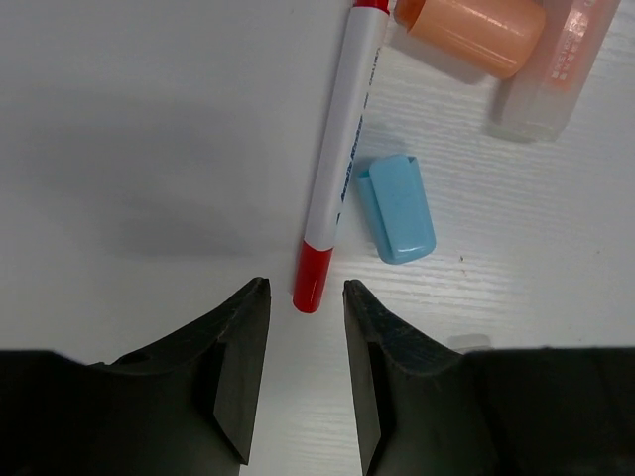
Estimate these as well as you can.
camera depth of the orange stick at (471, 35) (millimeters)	120
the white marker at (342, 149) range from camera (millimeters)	144
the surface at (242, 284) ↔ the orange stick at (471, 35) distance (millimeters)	124
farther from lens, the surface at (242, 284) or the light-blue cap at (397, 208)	surface at (242, 284)
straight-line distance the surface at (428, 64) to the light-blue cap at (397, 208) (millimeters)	52
